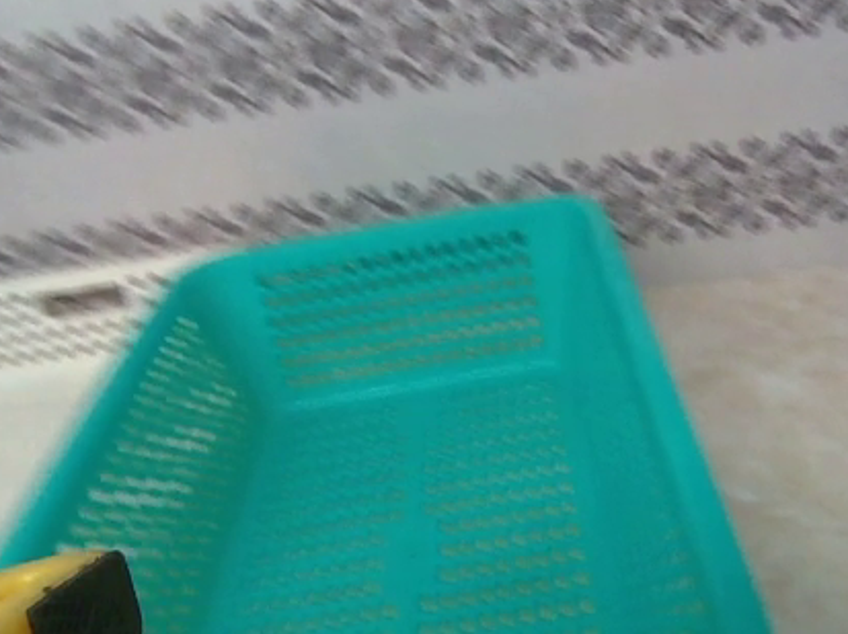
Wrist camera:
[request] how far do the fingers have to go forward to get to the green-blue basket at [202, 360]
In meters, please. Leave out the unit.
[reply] 0.329
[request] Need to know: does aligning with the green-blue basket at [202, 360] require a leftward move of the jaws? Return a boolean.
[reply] True
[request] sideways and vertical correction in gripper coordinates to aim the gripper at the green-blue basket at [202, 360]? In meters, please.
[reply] 0.186 left, 0.167 down
